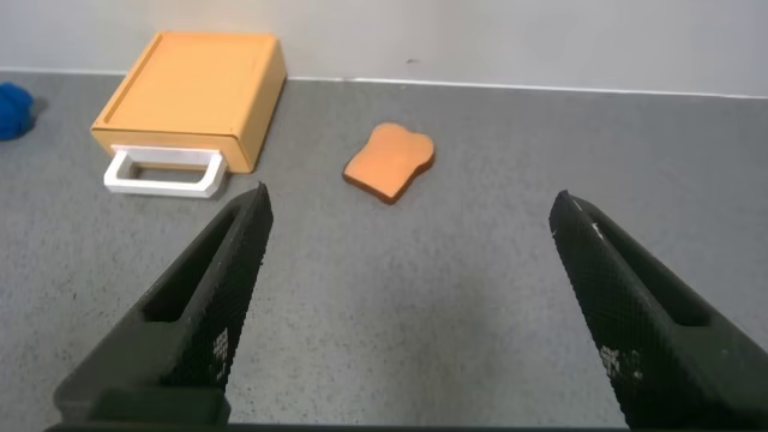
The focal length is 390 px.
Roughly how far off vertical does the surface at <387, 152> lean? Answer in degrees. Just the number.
89

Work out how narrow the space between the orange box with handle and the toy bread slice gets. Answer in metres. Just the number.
0.121

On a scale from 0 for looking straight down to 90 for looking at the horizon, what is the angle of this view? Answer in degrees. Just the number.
33

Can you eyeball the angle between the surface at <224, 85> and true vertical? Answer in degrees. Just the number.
89

